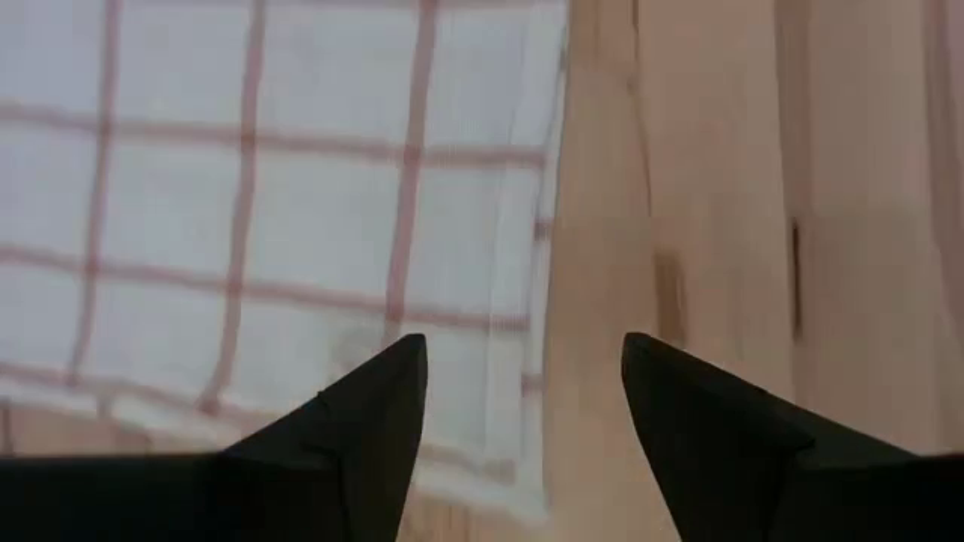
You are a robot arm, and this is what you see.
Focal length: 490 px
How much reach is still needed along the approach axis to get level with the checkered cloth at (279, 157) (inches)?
4.0

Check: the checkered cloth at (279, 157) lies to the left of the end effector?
Yes

